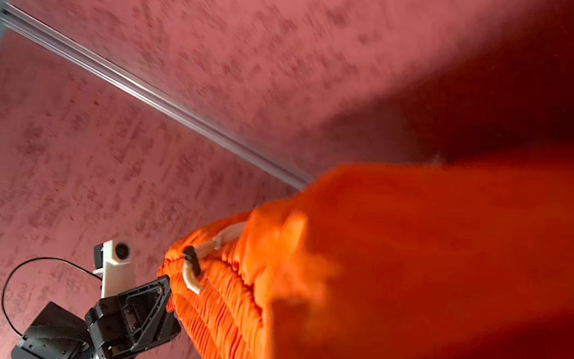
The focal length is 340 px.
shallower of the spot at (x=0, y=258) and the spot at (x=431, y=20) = The spot at (x=431, y=20)
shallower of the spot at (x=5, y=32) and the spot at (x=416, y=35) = The spot at (x=416, y=35)
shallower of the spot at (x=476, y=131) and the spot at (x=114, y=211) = The spot at (x=476, y=131)
